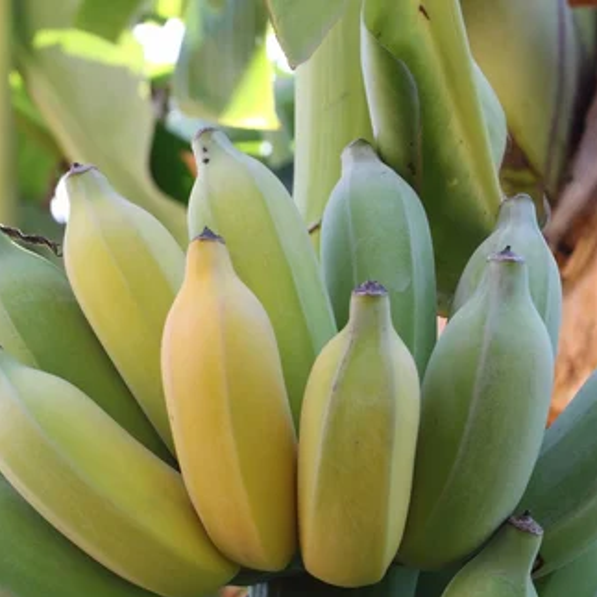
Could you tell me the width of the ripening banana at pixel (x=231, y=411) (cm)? 4 centimeters.
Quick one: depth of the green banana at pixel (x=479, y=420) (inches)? 22 inches.
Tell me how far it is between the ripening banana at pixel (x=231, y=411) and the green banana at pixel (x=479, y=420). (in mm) 78 millimeters.
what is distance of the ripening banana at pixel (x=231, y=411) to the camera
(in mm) 551 millimeters.
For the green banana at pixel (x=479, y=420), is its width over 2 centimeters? Yes.
